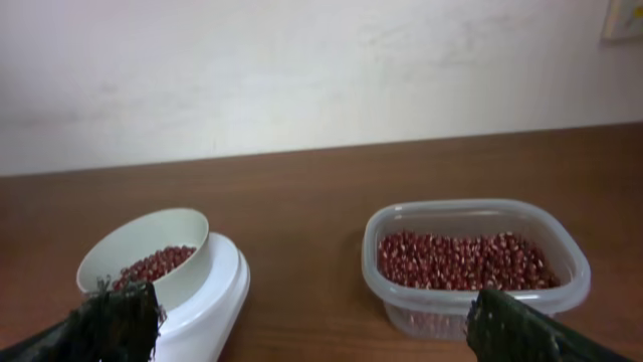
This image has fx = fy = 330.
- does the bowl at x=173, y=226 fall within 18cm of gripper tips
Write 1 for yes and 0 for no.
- 0
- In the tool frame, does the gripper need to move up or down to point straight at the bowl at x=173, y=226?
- down
